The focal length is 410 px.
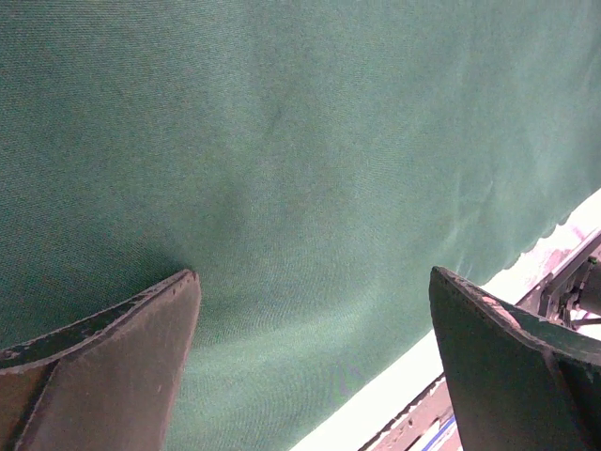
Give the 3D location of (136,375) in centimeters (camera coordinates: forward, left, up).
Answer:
(10.2, 4.1, -3.7)

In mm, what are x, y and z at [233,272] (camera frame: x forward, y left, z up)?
(156, 25, -18)

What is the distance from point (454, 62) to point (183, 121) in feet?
0.494

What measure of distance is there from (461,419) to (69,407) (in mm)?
100

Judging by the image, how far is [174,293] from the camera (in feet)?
0.422

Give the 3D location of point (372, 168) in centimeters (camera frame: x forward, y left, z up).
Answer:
(19.1, -3.4, 2.7)

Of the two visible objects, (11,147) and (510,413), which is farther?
(11,147)

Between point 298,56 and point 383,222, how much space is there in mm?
93

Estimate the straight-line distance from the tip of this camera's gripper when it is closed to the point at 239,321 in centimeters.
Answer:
3.7

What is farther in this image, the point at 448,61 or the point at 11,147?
the point at 448,61

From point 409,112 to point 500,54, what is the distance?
0.085 meters

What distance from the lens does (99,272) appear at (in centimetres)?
12.7

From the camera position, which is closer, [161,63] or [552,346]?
[552,346]

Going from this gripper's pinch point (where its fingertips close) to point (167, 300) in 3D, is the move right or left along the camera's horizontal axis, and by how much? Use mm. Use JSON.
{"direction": "left", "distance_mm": 44}

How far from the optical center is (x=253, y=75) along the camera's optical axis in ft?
0.465

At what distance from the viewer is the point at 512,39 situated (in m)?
0.236

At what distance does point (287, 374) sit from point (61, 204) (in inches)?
5.11

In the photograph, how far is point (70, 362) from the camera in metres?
0.075

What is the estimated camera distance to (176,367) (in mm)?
130

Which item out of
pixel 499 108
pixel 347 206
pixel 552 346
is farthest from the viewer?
pixel 499 108

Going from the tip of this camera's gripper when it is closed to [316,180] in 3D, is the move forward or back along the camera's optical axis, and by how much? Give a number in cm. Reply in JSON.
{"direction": "forward", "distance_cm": 2.3}

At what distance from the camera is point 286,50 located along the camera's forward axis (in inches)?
5.79

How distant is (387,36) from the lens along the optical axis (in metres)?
0.175

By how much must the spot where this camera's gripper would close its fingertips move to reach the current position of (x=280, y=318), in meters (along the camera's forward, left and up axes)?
(0.028, 0.012, -0.021)

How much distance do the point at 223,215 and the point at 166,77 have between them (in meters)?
0.050

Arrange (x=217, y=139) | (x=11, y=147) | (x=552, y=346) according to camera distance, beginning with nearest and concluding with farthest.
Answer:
(x=552, y=346), (x=11, y=147), (x=217, y=139)

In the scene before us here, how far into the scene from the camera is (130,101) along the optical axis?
12.0 centimetres
